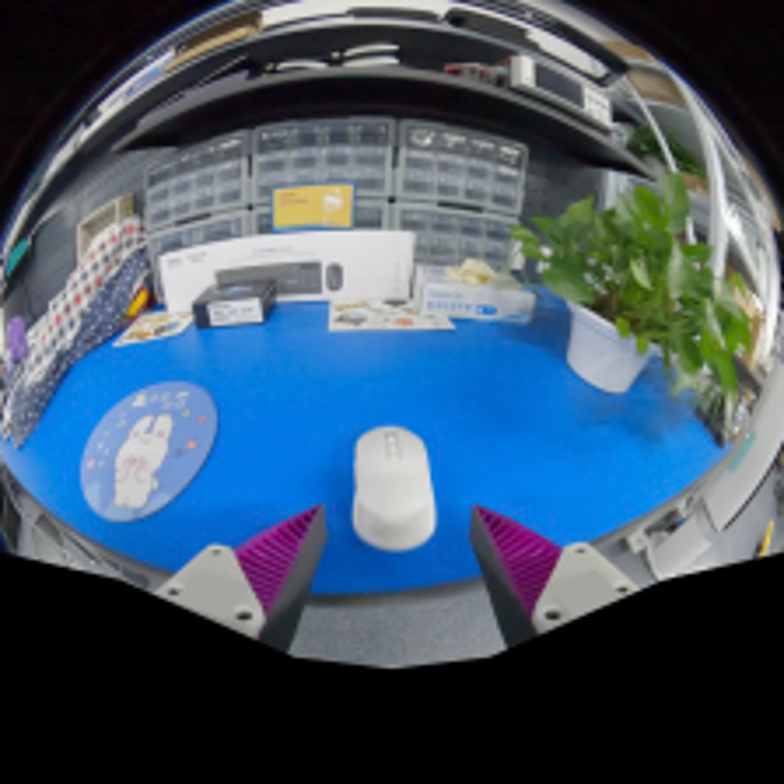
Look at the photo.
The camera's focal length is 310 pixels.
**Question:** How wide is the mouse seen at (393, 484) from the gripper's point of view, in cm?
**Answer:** ~5.7cm

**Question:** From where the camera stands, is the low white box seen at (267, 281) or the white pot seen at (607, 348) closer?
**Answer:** the white pot

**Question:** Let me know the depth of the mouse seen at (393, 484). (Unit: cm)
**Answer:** ~21.8cm

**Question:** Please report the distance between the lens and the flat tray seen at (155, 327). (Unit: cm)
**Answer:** ~47.9cm

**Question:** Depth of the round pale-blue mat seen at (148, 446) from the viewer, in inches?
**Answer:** ~9.7in

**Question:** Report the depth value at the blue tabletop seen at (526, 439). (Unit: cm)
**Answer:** ~30.4cm

